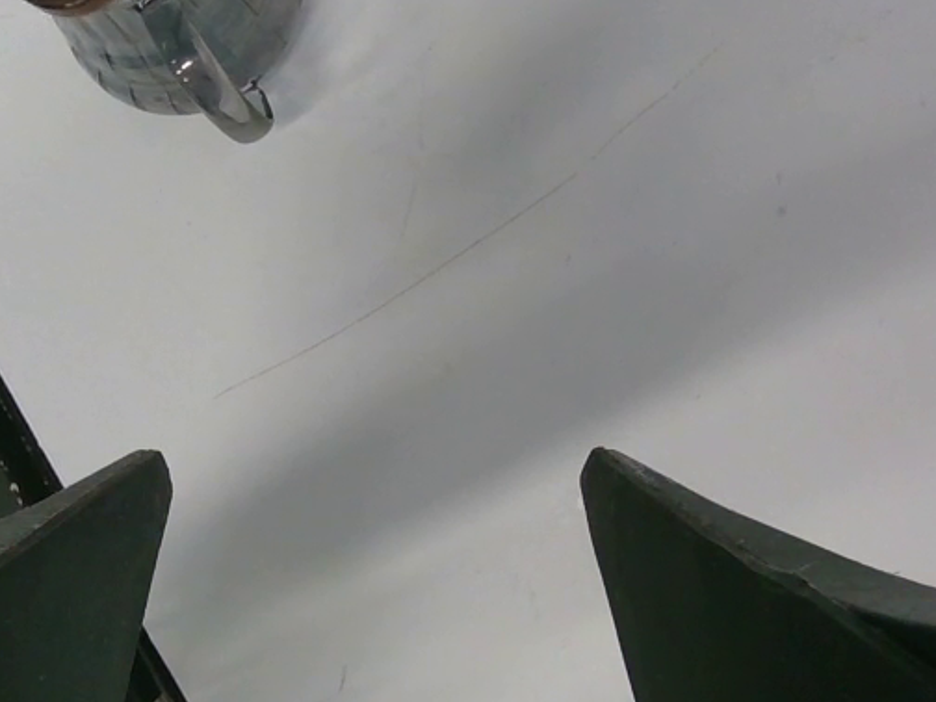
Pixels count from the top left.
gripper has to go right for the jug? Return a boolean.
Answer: false
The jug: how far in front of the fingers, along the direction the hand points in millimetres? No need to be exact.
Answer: 165 millimetres
